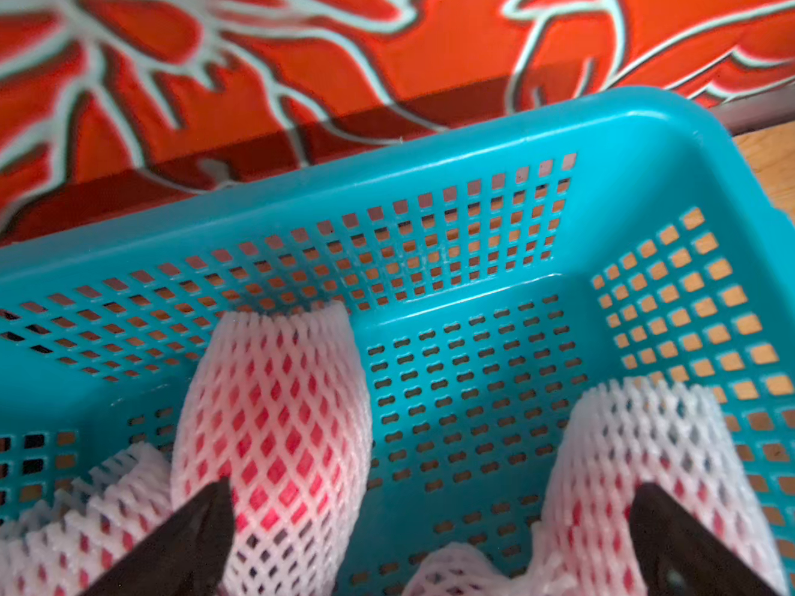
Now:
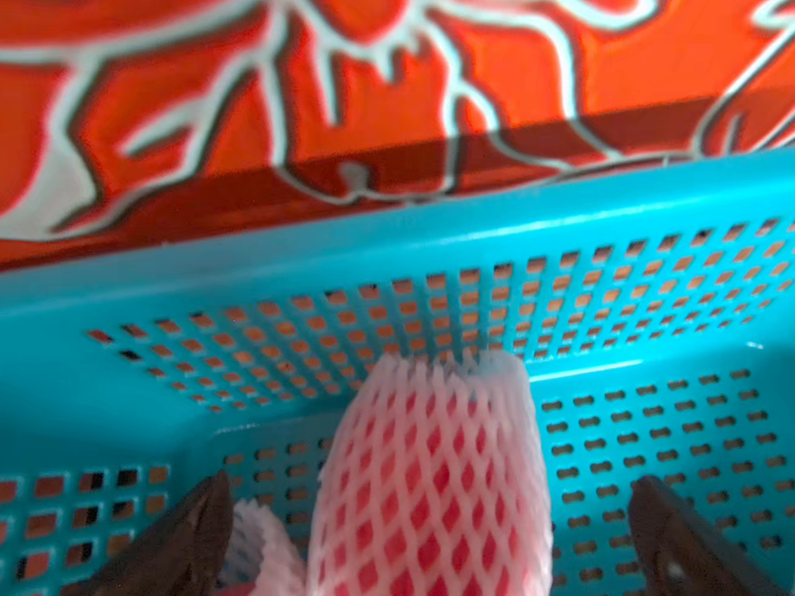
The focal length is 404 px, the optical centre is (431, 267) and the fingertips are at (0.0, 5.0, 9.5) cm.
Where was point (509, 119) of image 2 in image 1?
[334, 110]
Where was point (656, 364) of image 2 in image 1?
[484, 299]
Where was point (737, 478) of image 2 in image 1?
[543, 379]
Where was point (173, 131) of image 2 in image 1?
[32, 148]
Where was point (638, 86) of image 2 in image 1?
[434, 73]
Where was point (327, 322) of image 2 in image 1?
[175, 292]
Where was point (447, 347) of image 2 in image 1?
[295, 303]
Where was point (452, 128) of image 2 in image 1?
[286, 122]
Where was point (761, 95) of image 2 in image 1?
[545, 70]
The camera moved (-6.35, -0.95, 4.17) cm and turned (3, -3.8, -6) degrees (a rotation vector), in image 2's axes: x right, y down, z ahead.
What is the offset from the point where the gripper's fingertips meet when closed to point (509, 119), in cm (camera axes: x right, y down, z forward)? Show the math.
Match in image 1: (334, 110)
Lens distortion: small
With the camera's turn undone = (334, 110) rotated by (-3, 3.8, 6) degrees = (379, 128)
Shift in x = 379 - 509 = -130 px
Pixels from centre = 379 - 431 = -52 px
Depth = (focal length · move right - pixels from centre · move ahead) / shift = (404 · (-6.35) - (-52) · 4.17) / (-130) = (-2565.4 - (-216.84)) / (-130) = -2348.56 / (-130) = 18.1 cm
Right of the camera ≈ 3.5 cm
Down from the camera ≈ -6.2 cm
Offset = (right, down, depth) - fingertips = (3.5, -6.2, 18.1) - (0.0, 5.0, 9.5) = (3.5, -11.2, 8.6) cm
Between the fingers? no
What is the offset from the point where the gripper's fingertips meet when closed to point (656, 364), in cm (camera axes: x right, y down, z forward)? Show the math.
Match in image 1: (484, 299)
Lens distortion: small
With the camera's turn undone = (484, 299) rotated by (-3, 3.8, 6) degrees = (507, 328)
Shift in x = 507 - 656 = -149 px
Pixels from centre = 507 - 431 = 76 px
Depth = (focal length · move right - pixels from centre · move ahead) / shift = (404 · (-6.35) - 76 · 4.17) / (-149) = (-2565.4 - 316.92) / (-149) = -2882.32 / (-149) = 19.3 cm
Right of the camera ≈ 10.7 cm
Down from the camera ≈ 4.4 cm
Offset = (right, down, depth) - fingertips = (10.7, 4.4, 19.3) - (0.0, 5.0, 9.5) = (10.7, -0.6, 9.8) cm
Between the fingers? no
